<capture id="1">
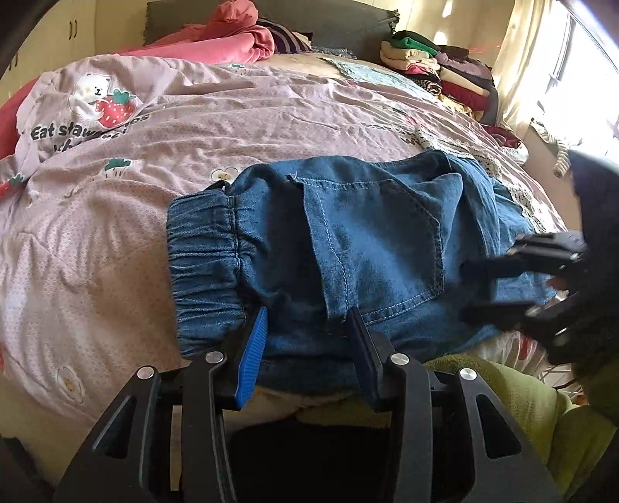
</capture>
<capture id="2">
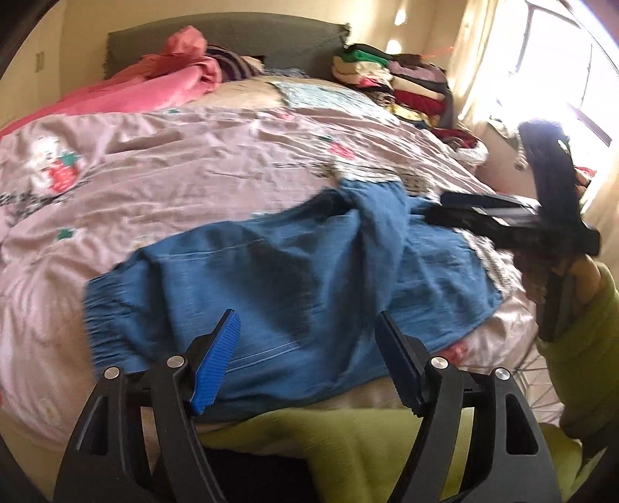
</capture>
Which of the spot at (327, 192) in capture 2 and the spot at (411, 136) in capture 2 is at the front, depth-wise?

The spot at (327, 192) in capture 2.

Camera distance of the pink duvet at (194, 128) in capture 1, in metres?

0.246 m.

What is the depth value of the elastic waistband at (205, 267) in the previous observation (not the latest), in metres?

0.106 m.

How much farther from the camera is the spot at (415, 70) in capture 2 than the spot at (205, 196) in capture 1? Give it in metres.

1.233 m.

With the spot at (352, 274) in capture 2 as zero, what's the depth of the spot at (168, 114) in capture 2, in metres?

0.209 m.

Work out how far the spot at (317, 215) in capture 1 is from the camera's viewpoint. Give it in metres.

0.132 m.

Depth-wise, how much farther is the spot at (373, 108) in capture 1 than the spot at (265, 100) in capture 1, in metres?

0.072 m.

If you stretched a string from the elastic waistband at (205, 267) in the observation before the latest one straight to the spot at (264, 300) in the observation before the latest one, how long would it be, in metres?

0.033 m.

